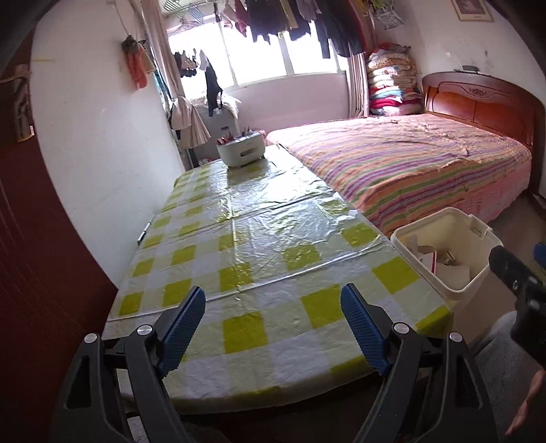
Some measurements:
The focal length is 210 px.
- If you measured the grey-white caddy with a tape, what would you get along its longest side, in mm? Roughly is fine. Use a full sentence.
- Based on the photo, the length of the grey-white caddy is estimated at 201 mm.
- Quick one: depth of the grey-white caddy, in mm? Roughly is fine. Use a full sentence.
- Seen from the camera, the grey-white caddy lies at a depth of 834 mm.
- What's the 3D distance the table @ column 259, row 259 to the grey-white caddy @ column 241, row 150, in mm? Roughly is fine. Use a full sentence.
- Between the table and the grey-white caddy, the distance is 626 mm.
